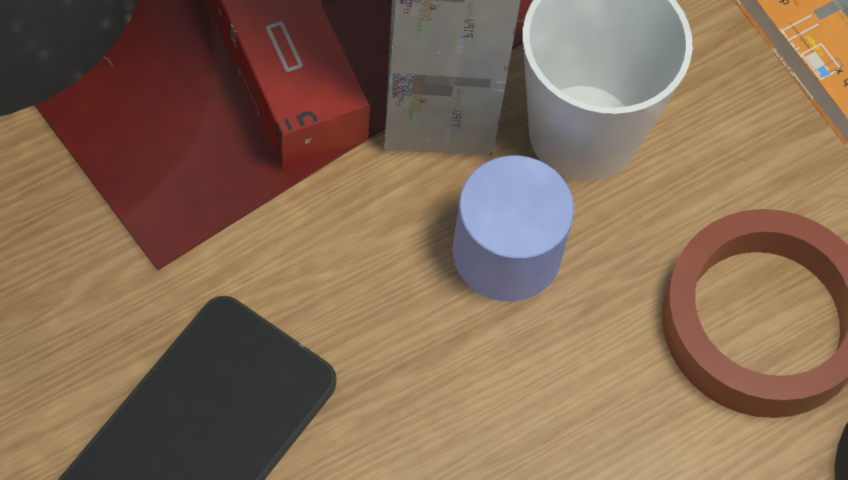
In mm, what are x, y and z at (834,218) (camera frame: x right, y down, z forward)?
(208, -11, 1071)

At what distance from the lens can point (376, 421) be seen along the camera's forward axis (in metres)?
1.011

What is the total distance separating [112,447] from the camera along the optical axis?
99.0 cm

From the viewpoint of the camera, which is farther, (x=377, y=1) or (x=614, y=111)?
(x=377, y=1)

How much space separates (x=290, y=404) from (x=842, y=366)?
0.264 metres

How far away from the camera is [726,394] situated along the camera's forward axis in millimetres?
1011

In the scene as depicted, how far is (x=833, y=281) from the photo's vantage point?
1.043 meters

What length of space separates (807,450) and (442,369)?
0.589 ft

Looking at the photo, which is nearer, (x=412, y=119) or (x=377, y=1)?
(x=412, y=119)

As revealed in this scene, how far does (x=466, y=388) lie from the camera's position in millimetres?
1021

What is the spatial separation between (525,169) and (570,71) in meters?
0.087

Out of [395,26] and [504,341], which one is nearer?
[395,26]

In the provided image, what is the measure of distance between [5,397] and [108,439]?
2.22 inches

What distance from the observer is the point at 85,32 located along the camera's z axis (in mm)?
1048

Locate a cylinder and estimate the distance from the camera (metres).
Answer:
[512, 228], 1.001 metres

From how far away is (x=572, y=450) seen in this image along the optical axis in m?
1.010

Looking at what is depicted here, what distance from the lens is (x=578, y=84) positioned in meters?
1.090

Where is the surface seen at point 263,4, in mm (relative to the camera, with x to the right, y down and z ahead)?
(-80, -118, 1060)
